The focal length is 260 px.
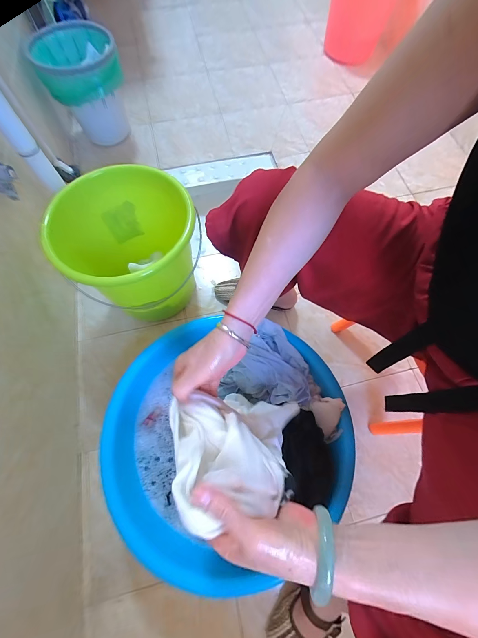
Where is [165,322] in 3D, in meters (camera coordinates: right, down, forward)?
(-0.220, 0.010, 0.791)

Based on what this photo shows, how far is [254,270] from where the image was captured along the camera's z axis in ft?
1.03

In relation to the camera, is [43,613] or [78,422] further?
[78,422]

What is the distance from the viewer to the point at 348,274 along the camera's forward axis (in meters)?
0.41

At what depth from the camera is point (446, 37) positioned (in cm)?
17.3

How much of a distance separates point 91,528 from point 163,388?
0.35 m

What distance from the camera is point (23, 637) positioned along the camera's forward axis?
42.2cm

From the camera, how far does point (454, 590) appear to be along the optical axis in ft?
0.65

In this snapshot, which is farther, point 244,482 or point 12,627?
point 12,627

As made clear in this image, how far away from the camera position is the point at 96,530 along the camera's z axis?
60.6cm

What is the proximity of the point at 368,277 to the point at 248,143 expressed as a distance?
97.4 centimetres

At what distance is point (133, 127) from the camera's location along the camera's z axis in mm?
1046

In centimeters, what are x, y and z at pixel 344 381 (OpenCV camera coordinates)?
(29.5, 17.5, 73.5)

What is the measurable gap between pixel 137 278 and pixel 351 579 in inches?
19.90

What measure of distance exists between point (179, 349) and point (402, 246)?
490 mm

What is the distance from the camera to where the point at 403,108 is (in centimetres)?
21.5

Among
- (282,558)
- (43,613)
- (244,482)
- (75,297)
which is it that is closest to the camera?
(282,558)

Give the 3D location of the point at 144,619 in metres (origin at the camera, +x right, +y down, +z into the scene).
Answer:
(-0.194, 0.617, 0.541)

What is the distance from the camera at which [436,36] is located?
0.578 feet

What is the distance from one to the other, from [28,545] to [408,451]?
2.717ft

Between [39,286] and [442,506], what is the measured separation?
879 mm

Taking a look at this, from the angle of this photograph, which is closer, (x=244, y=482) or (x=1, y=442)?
(x=244, y=482)

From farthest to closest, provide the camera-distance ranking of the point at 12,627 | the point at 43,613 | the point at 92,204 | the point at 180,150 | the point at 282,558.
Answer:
1. the point at 180,150
2. the point at 92,204
3. the point at 43,613
4. the point at 12,627
5. the point at 282,558
